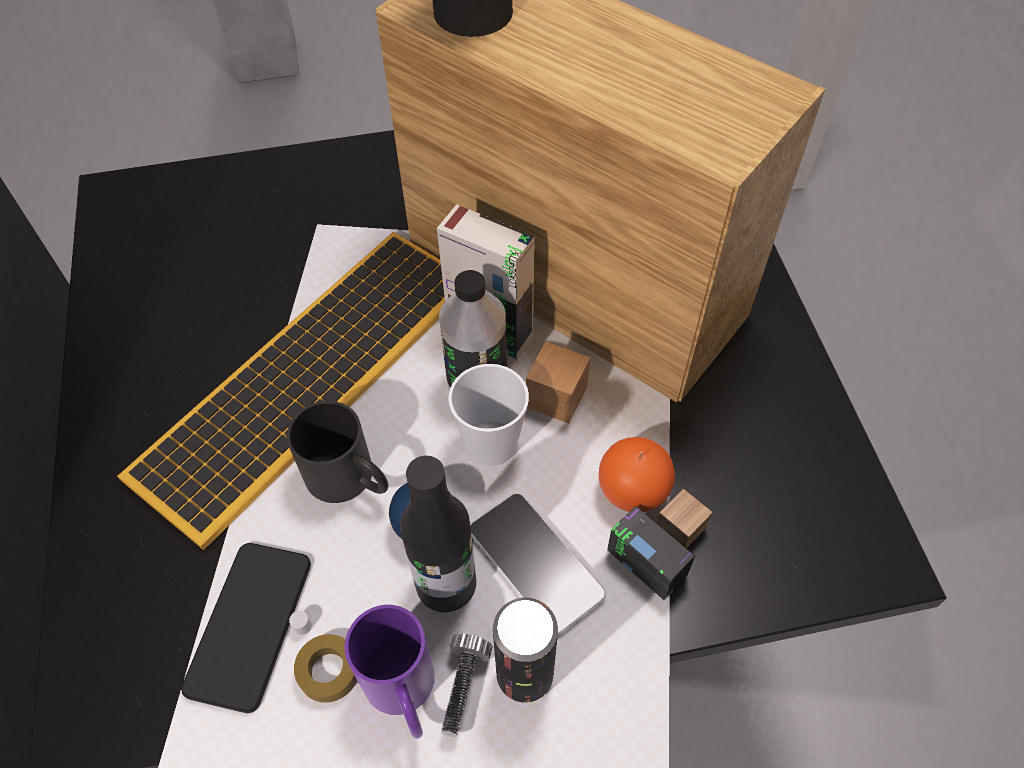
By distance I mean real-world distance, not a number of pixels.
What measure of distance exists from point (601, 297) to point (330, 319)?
321mm

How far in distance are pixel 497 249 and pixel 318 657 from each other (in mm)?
429

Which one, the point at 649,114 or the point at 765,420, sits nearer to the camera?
the point at 649,114

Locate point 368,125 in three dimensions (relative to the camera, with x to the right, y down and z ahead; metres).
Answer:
(-0.374, -0.673, 2.366)

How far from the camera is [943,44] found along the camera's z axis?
2.528m

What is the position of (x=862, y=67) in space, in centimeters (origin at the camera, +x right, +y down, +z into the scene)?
(95.5, -86.2, 247.7)

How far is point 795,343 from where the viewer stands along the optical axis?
1.056 meters

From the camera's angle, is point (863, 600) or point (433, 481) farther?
point (863, 600)

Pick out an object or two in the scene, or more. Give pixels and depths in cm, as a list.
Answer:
- mug [388,656]: 85.3 cm

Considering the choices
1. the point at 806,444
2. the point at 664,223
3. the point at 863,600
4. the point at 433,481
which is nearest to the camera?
the point at 433,481

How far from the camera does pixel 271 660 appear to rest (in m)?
0.848

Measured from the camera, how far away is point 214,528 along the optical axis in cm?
91.6

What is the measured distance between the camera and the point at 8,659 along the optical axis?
100.8cm

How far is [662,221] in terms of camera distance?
821mm

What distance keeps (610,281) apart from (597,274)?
1.6 cm

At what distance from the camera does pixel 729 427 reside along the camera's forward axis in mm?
994

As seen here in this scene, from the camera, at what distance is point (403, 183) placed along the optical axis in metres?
1.059

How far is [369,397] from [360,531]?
0.163m
